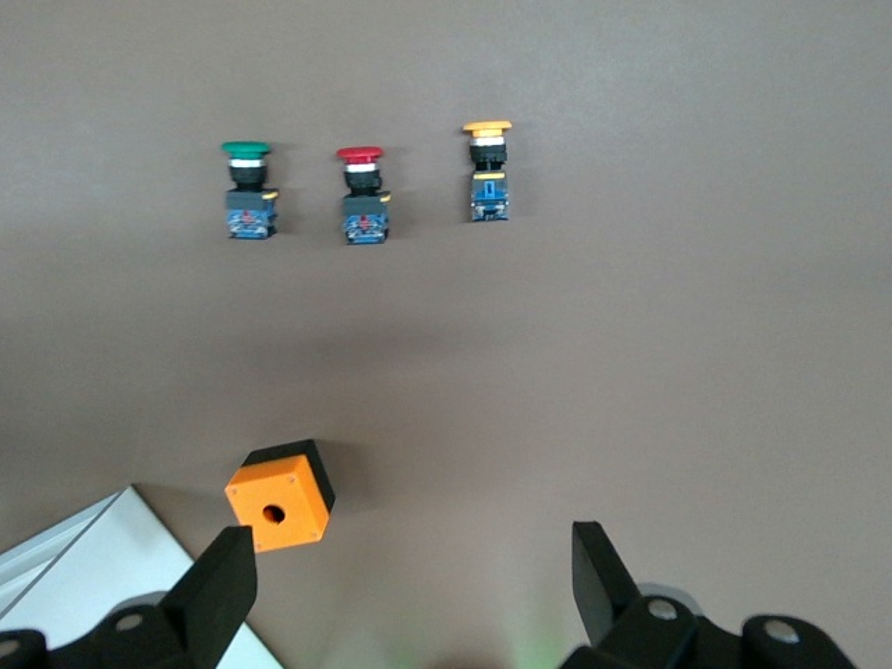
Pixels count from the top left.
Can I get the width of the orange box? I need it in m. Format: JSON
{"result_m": 0.094}
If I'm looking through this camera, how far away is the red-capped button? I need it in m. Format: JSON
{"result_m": 0.432}
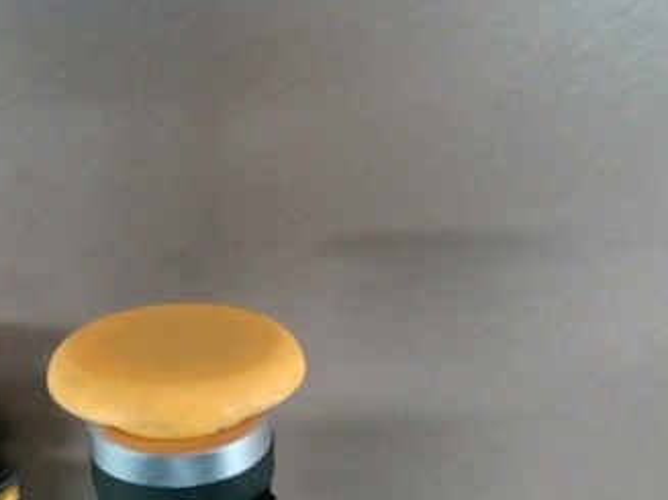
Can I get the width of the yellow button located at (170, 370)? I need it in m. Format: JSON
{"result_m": 0.040}
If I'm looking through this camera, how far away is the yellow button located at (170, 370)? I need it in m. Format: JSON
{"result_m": 0.121}
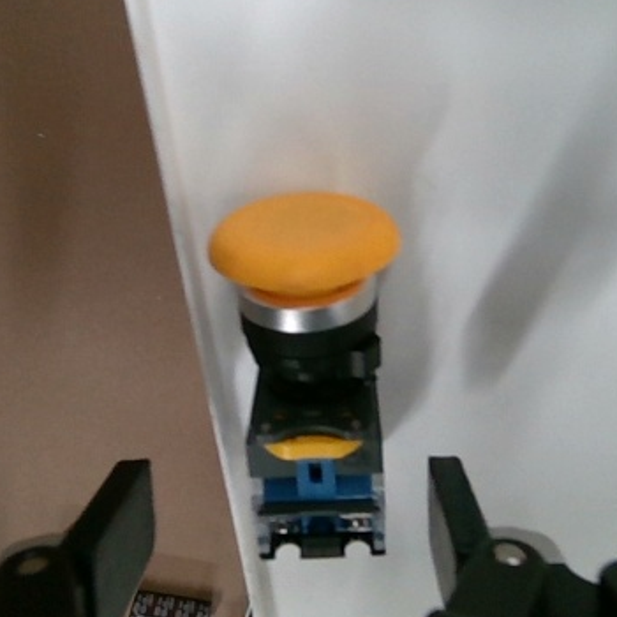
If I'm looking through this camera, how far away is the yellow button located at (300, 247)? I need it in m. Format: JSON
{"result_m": 0.145}
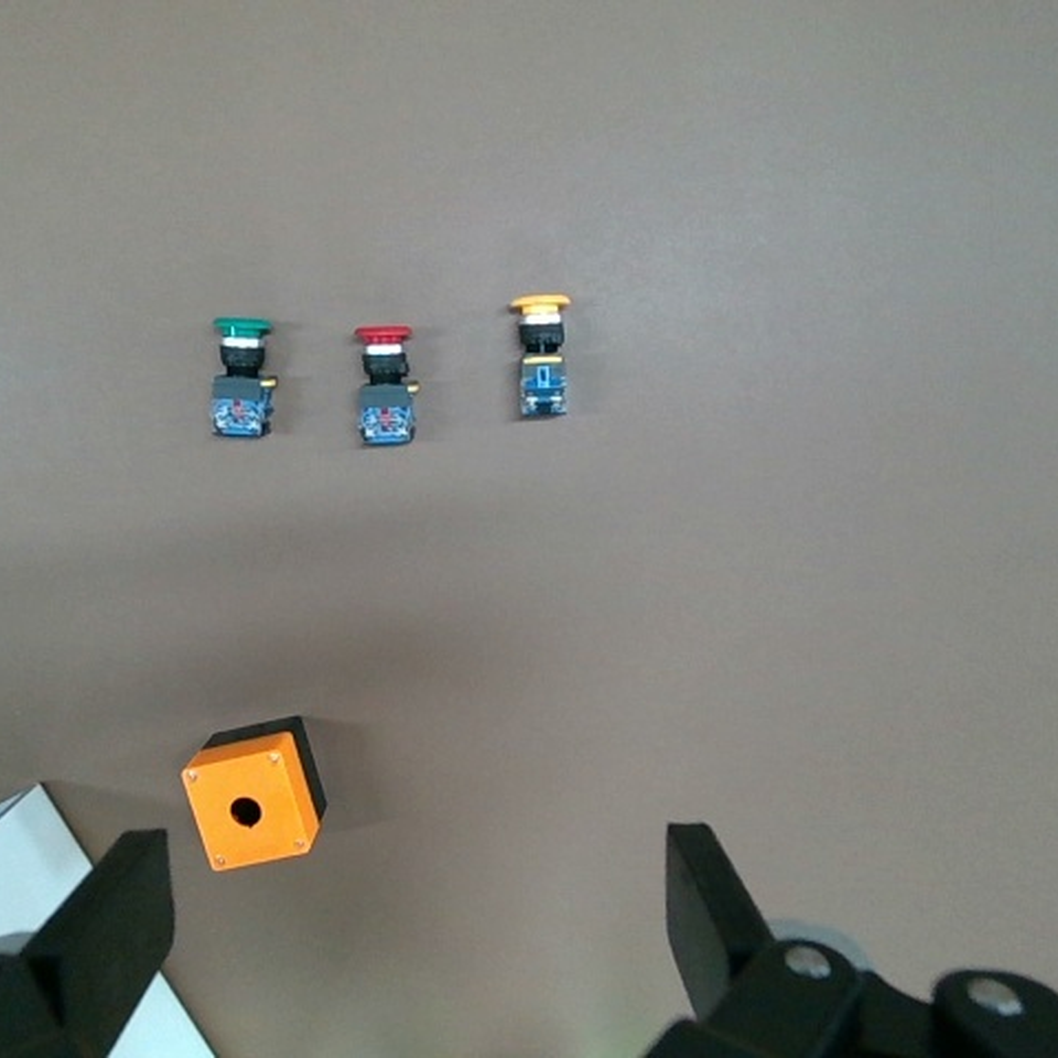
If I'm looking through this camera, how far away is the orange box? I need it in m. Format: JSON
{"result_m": 0.579}
